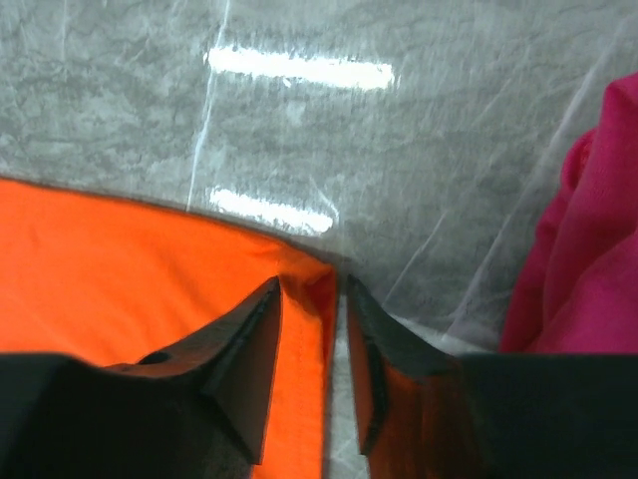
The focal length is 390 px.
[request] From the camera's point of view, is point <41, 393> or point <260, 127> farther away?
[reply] Point <260, 127> is further away.
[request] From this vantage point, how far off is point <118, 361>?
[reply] About 236 mm from the camera.
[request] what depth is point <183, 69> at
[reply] About 146 mm from the camera.
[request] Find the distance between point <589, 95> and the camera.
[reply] I'd estimate 101 mm.
